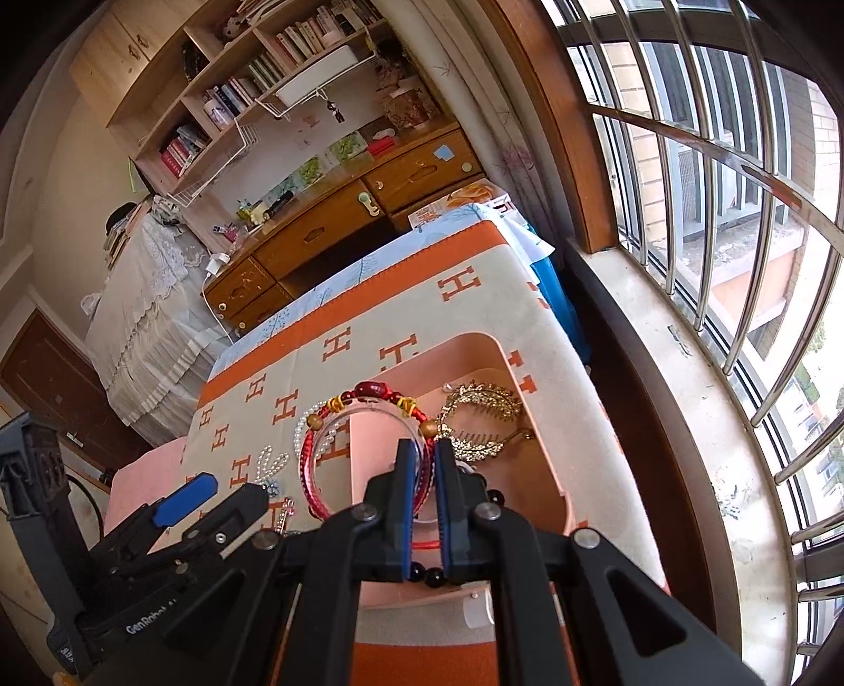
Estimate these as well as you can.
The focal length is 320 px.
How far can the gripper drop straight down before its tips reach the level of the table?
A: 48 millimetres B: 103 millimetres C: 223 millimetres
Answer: B
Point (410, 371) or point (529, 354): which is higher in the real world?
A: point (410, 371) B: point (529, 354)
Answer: A
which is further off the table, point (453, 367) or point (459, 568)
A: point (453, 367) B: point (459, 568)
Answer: B
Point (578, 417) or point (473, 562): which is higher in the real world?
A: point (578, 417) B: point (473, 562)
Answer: B
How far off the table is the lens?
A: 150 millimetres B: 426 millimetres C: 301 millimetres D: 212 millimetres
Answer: D
